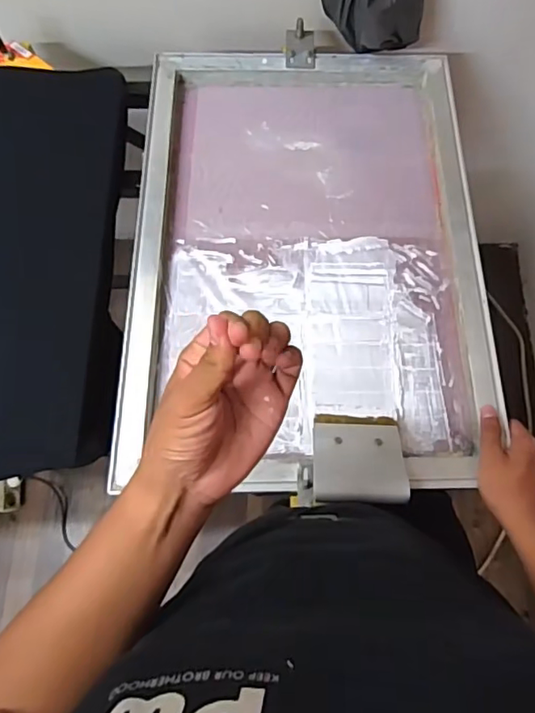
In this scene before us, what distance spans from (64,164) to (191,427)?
0.537 metres

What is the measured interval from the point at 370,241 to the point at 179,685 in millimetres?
602

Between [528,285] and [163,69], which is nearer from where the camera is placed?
[163,69]

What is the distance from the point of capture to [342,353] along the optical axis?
2.328ft

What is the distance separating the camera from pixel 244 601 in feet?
1.206

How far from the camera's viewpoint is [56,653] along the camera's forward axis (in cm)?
37.6

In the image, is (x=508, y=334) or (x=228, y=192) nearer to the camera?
(x=228, y=192)

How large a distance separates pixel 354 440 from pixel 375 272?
0.791 feet

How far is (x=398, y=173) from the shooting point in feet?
2.580

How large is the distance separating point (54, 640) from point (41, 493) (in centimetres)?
122.9

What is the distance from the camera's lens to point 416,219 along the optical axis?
763mm

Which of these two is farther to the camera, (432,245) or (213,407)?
(432,245)

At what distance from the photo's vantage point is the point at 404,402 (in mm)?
688

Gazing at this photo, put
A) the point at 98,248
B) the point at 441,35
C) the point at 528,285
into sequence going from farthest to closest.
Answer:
the point at 528,285 > the point at 441,35 > the point at 98,248

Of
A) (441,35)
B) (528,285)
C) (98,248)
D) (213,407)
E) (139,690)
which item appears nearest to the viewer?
(139,690)

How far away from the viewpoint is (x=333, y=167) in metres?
0.798

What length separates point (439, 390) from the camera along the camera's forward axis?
69.2cm

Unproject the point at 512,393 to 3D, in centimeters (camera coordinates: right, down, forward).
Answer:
(57.6, 8.1, 127.4)

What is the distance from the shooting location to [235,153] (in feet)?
2.658

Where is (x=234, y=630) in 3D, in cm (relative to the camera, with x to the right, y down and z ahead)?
(-1.7, 15.3, 33.0)

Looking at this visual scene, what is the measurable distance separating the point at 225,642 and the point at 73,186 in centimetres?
61.5

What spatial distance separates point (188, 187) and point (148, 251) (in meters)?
0.129

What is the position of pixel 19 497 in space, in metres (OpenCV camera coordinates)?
(-0.630, 0.352, 1.491)
